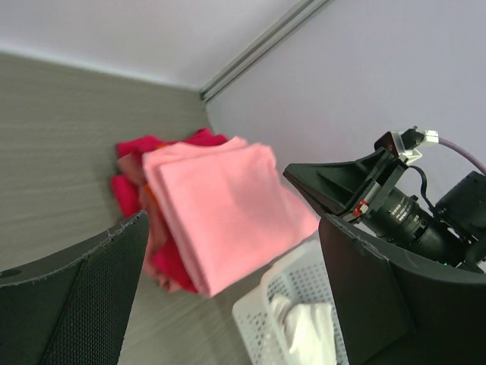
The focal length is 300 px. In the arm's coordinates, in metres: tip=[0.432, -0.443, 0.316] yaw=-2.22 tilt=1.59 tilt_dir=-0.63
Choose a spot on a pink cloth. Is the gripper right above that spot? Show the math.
Pink cloth: at (231, 217)
Spot straight below the gripper: (34, 333)
Error right in the image ≈ 0.146 m
Error up in the image ≈ 0.151 m
Image right, in the arm's axes = (cos(yaw), sin(yaw)) = (cos(-2.22), sin(-2.22)) = (-0.605, -0.797)
Image up, in the arm's axes = (-sin(yaw), cos(yaw)) = (0.797, -0.605)
Move = error right × image right + error up × image up = 0.146 × (-0.605, -0.797) + 0.151 × (0.797, -0.605) = (0.032, -0.208) m
Target = tip + move = (0.432, -0.443) + (0.032, -0.208) = (0.464, -0.651) m
Distance to move = √(0.032² + (-0.208)²) = 0.210 m
Lined up (within 0.02 m)? 0.210 ≥ 0.02, so no
